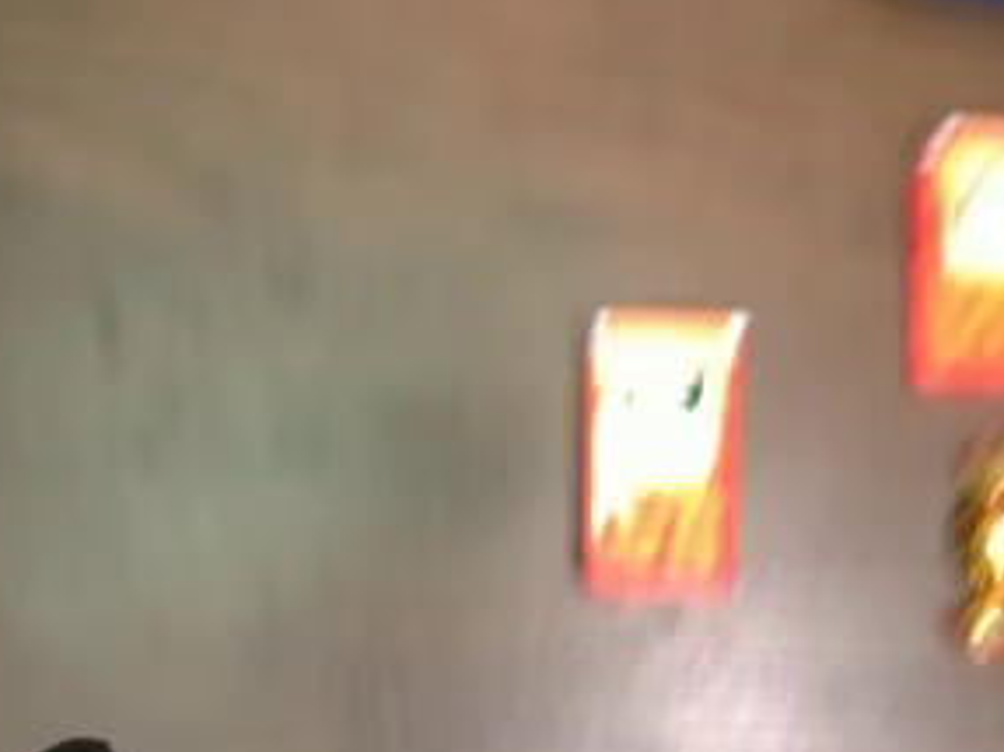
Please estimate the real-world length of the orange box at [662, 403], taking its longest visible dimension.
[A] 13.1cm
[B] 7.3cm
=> B
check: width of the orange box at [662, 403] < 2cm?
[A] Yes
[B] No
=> B
